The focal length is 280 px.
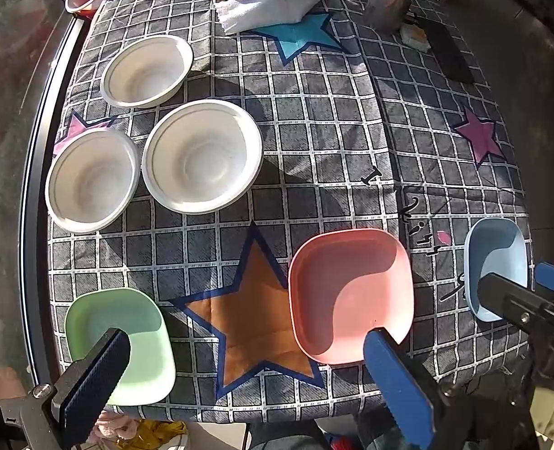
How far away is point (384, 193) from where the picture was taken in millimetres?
350

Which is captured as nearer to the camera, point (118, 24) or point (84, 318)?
point (84, 318)

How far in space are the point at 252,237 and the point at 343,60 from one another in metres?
0.319

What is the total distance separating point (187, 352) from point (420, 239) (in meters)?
0.337

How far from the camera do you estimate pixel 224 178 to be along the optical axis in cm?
30.5

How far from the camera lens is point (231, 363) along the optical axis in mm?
309

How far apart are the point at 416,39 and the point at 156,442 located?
129.3 cm

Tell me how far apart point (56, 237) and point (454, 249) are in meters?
0.587

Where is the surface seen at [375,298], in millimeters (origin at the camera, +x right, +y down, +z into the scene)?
(123, 88, 324)

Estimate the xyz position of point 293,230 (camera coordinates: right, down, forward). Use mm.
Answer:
(20, 6, 343)

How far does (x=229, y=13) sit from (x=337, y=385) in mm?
588

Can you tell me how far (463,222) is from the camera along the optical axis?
1.148 feet

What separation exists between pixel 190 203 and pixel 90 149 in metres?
0.175

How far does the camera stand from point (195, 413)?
293 millimetres

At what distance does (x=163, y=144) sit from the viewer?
299 millimetres

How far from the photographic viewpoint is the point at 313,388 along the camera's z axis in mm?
304

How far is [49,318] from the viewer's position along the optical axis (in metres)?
0.312

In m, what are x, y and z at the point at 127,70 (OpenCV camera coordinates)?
(-0.227, -0.253, 0.352)

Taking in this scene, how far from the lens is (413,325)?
0.320 m
